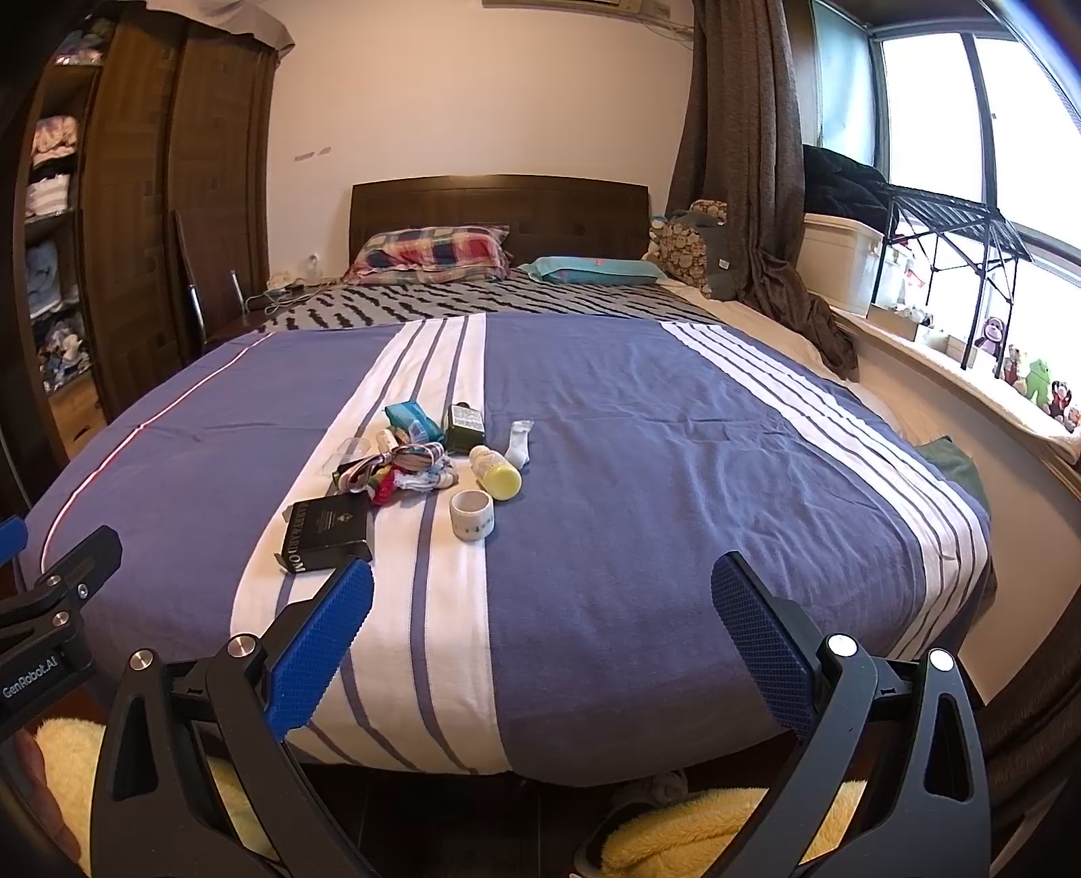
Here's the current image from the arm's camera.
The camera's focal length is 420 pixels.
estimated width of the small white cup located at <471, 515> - 3.3 cm.
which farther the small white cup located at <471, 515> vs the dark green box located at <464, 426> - The dark green box.
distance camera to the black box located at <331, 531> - 28.6 cm.
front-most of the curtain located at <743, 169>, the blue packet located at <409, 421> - The blue packet.
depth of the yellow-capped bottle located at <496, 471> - 34.6 cm.
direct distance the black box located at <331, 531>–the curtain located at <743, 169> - 175.7 cm.
